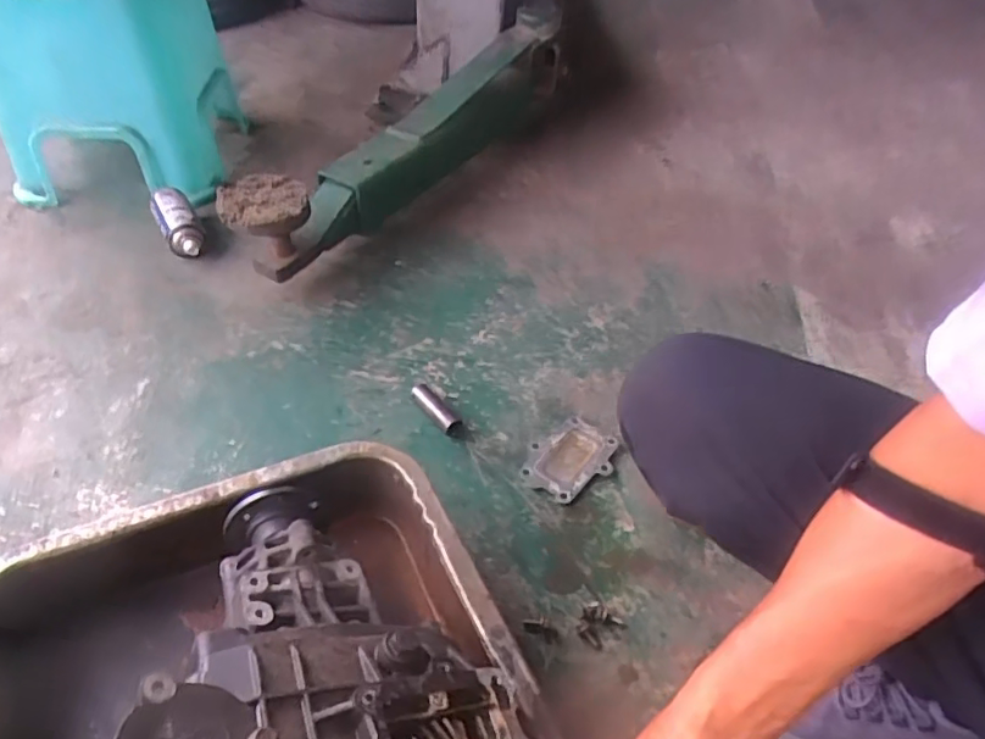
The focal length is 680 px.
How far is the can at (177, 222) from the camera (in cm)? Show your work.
Endpoints: (160, 188), (198, 257)
Physical span ≈ 12.8 cm
Span in pixels = √((198 − 160)² + (257 − 188)²) = 79 px
Distance from the camera = focal length × physical span / span in pixels = 680 × 12.8 / 79 = 110.2 cm
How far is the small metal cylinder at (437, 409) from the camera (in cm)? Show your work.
Endpoints: (414, 385), (461, 433)
Physical span ≈ 8.6 cm
Span in pixels = √((461 − 414)² + (433 − 385)²) = 67 px
Distance from the camera = focal length × physical span / span in pixels = 680 × 8.6 / 67 = 87.3 cm
